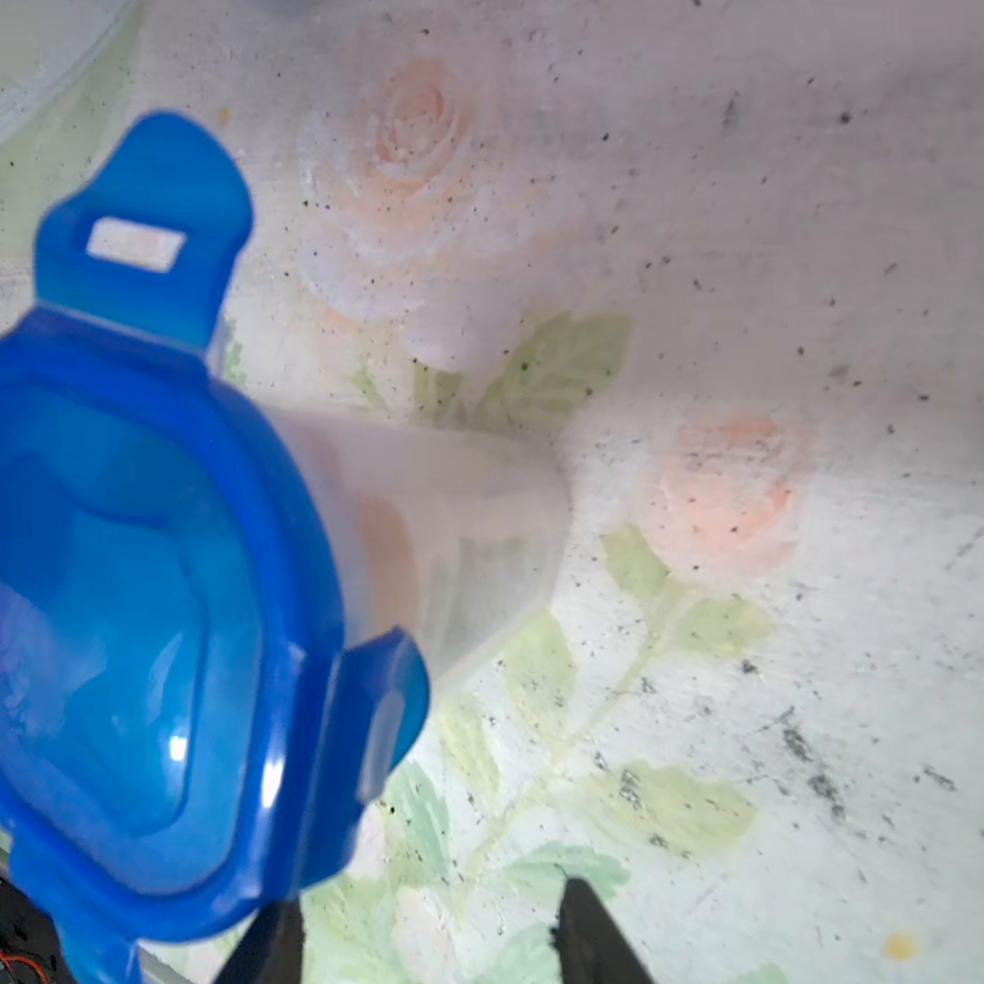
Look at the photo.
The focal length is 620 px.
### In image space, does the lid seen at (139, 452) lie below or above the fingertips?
Above.

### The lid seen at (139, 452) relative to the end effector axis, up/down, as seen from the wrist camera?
0.060 metres up.

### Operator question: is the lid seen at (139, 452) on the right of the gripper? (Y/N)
N.

